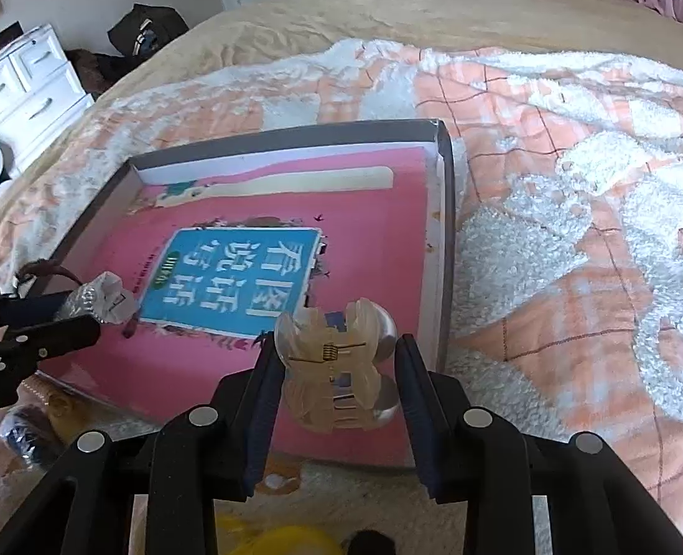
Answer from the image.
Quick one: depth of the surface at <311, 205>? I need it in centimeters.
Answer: 27.1 cm
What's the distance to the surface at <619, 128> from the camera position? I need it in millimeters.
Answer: 241 mm
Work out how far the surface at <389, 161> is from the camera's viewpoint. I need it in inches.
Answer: 10.9 in
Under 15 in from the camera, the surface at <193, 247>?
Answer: yes
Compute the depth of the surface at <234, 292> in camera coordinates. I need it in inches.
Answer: 9.1 in
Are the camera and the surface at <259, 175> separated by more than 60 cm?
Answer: no
